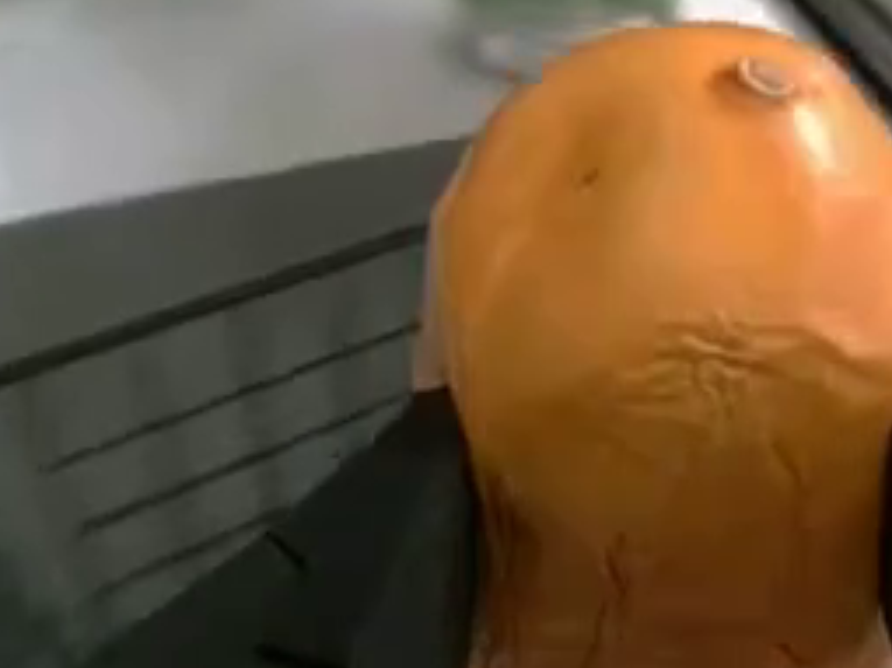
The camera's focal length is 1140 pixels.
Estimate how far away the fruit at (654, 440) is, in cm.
9.6
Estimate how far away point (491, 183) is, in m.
0.10
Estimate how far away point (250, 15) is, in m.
0.58
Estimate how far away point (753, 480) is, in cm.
9.1
